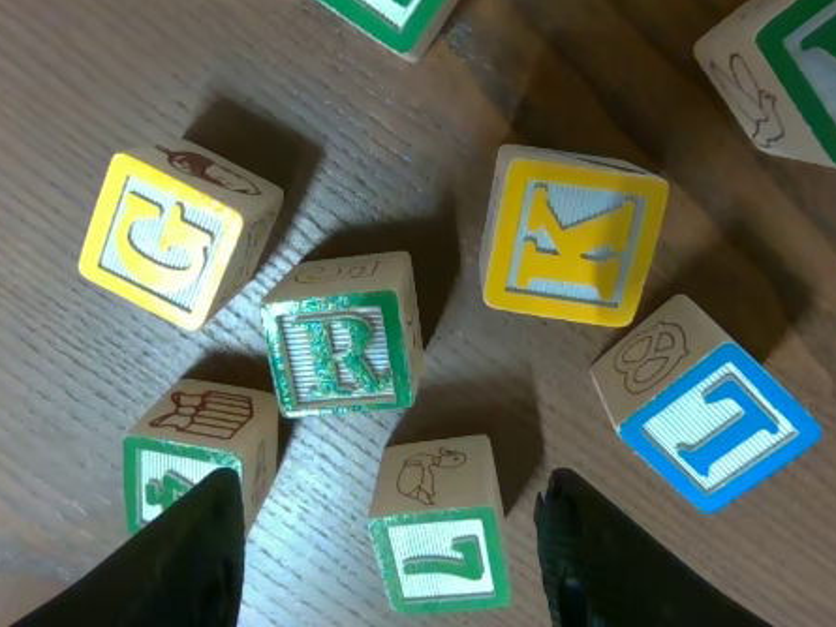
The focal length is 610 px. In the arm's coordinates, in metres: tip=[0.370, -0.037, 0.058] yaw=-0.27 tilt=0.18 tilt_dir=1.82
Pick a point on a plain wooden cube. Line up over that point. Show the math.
Plain wooden cube: pixel (438, 502)
Where the gripper would land: (397, 393)
Error right in the image ≈ 0.010 m
Error up in the image ≈ -0.029 m
Image right, in the arm's axes = (cos(yaw), sin(yaw)) = (cos(-0.27), sin(-0.27)) = (0.964, -0.267)
Image up, in the arm's axes = (-sin(yaw), cos(yaw)) = (0.267, 0.964)
Move = error right · image right + error up · image up = 0.010 · (0.964, -0.267) + (-0.029) · (0.267, 0.964) = (0.002, -0.031) m
Goal = tip + move = (0.370, -0.037) + (0.002, -0.031) = (0.372, -0.068) m
Length of the move = √(0.002² + (-0.031)²) = 0.031 m
Lined up before moving (within 0.02 m)? 0.031 ≥ 0.02, so no
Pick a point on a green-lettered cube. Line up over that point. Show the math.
Green-lettered cube: pixel (207, 428)
Where the gripper would land: (397, 393)
Error right in the image ≈ -0.046 m
Error up in the image ≈ -0.017 m
Image right, in the arm's axes = (cos(yaw), sin(yaw)) = (cos(-0.27), sin(-0.27)) = (0.964, -0.267)
Image up, in the arm's axes = (-sin(yaw), cos(yaw)) = (0.267, 0.964)
Move = error right · image right + error up · image up = -0.046 · (0.964, -0.267) + (-0.017) · (0.267, 0.964) = (-0.049, -0.004) m
Goal = tip + move = (0.370, -0.037) + (-0.049, -0.004) = (0.321, -0.041) m
Length of the move = √((-0.049)² + (-0.004)²) = 0.049 m
Lined up before moving (within 0.02 m)? 0.049 ≥ 0.02, so no
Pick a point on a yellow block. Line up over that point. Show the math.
Yellow block: pixel (579, 213)
Where the gripper would land: (397, 393)
Error right in the image ≈ 0.034 m
Error up in the image ≈ 0.041 m
Image right, in the arm's axes = (cos(yaw), sin(yaw)) = (cos(-0.27), sin(-0.27)) = (0.964, -0.267)
Image up, in the arm's axes = (-sin(yaw), cos(yaw)) = (0.267, 0.964)
Move = error right · image right + error up · image up = 0.034 · (0.964, -0.267) + 0.041 · (0.267, 0.964) = (0.044, 0.030) m
Goal = tip + move = (0.370, -0.037) + (0.044, 0.030) = (0.414, -0.007) m
Length of the move = √(0.044² + 0.030²) = 0.053 m
Lined up before moving (within 0.02 m)? 0.053 ≥ 0.02, so no
